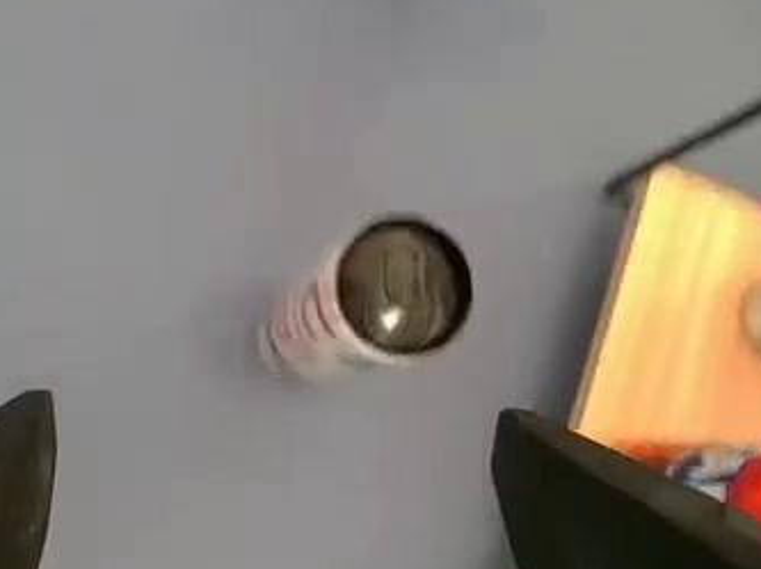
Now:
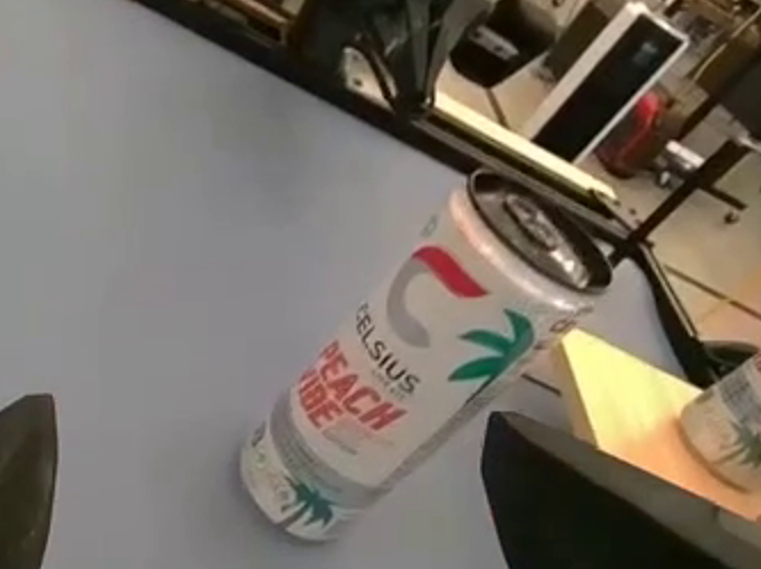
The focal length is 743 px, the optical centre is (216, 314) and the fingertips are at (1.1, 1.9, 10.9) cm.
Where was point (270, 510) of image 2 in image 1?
[286, 361]
